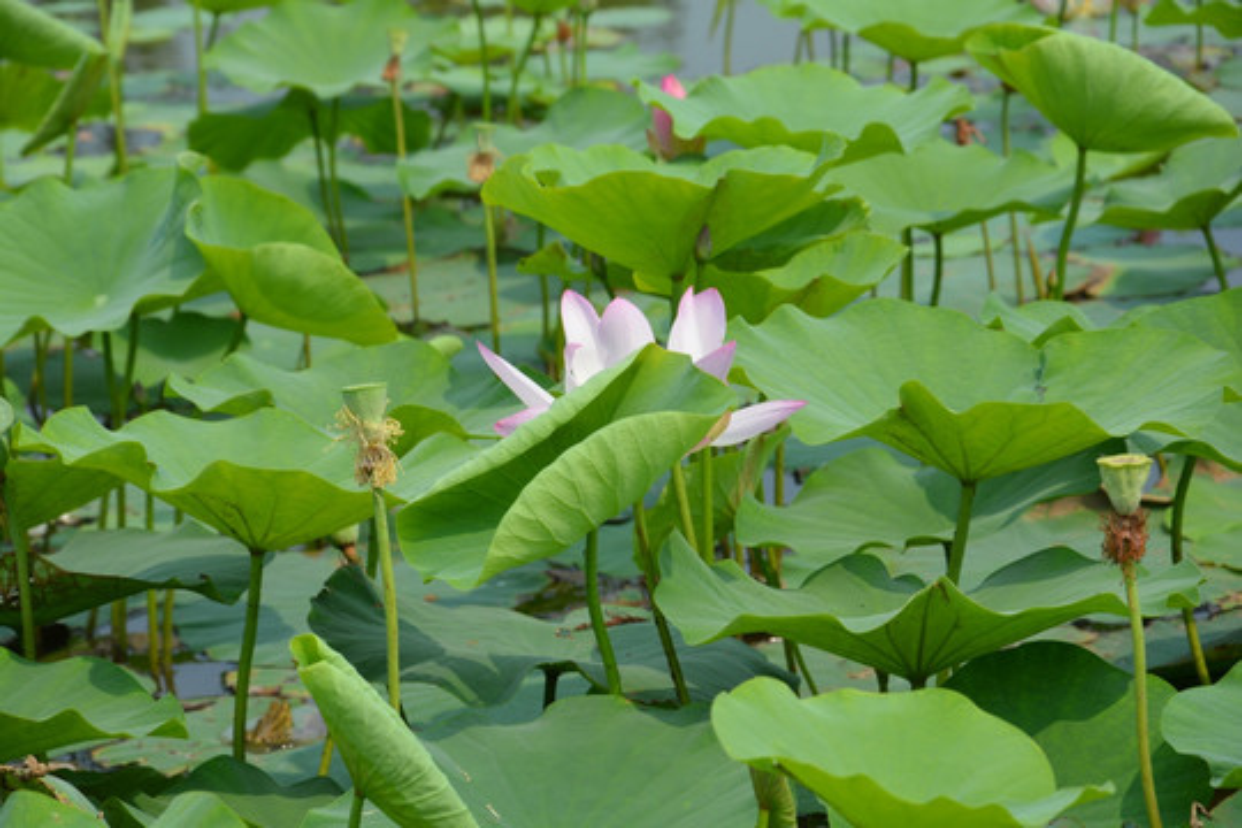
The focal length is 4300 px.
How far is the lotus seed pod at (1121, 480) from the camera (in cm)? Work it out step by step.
Opposite edges: (1125, 453), (1125, 516)
Real size: about 5.1 cm
Size in the image = 516 - 453 = 63 px
Depth = focal length * real size / size in the image = 4300 * 5.1 / 63 = 348.1 cm
